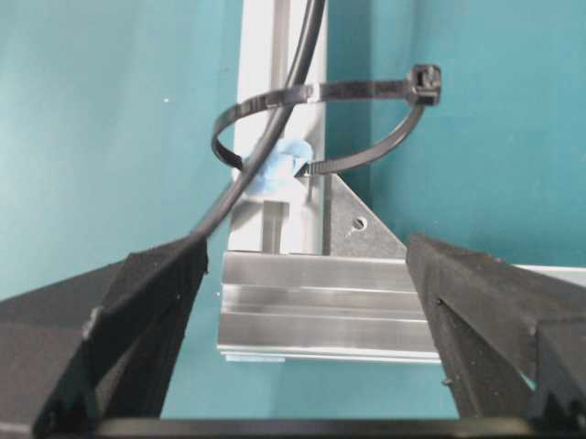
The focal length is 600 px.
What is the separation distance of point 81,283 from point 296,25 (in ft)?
0.476

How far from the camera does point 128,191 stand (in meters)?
0.217

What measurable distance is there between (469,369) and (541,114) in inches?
5.90

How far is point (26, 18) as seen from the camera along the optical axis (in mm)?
236

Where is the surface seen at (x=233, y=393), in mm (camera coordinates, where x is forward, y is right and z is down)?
(198, -18, 55)

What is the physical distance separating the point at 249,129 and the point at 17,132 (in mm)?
93

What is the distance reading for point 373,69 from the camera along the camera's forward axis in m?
0.236

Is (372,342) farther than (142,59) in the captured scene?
No

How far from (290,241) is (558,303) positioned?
0.344 feet

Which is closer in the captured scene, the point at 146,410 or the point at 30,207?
the point at 146,410

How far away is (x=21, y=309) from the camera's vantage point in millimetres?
84

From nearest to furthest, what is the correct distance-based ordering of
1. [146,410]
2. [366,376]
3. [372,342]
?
[146,410], [372,342], [366,376]

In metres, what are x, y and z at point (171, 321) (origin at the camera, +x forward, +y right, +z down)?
(0.126, -0.025, 0.020)

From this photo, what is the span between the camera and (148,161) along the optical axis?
0.220 m

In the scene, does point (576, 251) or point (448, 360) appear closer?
point (448, 360)

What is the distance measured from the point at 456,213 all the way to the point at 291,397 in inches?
3.53

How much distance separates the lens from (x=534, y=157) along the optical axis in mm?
228

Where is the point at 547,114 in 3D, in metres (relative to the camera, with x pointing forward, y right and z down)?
(0.233, 0.101, -0.044)

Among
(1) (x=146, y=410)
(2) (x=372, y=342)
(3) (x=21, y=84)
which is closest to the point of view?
(1) (x=146, y=410)

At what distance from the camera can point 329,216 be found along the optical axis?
0.189 m

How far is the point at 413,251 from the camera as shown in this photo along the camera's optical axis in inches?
5.83

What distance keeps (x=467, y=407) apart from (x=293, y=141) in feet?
0.329

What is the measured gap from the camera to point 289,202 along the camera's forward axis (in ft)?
0.614
